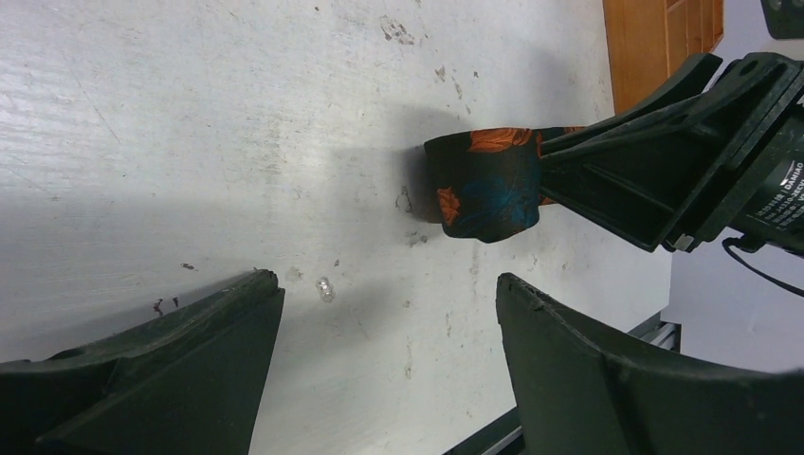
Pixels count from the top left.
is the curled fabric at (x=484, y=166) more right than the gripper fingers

yes

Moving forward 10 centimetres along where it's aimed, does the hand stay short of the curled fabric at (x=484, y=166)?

no

